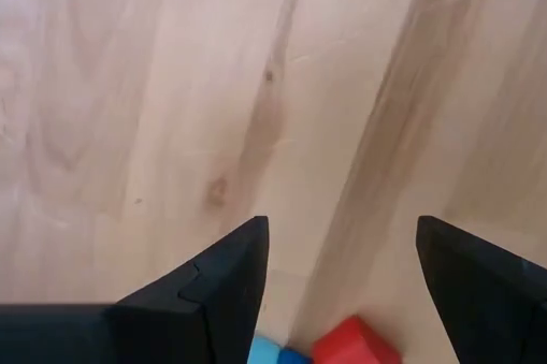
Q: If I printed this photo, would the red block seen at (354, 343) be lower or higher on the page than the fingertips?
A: lower
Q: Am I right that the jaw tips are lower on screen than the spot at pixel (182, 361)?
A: no
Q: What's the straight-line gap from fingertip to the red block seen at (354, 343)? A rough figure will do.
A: about 78 mm
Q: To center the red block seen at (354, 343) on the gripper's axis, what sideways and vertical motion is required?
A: 11 mm right, 72 mm down
